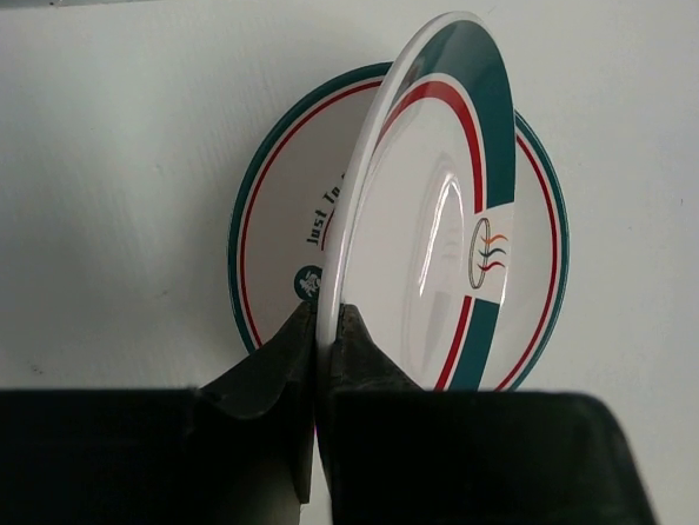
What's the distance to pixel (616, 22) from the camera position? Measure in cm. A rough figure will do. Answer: approx. 32cm
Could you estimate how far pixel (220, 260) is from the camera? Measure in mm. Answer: approx. 231mm
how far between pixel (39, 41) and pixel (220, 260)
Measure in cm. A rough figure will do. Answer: approx. 12cm
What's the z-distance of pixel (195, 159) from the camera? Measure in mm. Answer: approx. 223mm
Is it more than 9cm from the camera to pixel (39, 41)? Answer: yes
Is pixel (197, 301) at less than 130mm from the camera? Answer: no
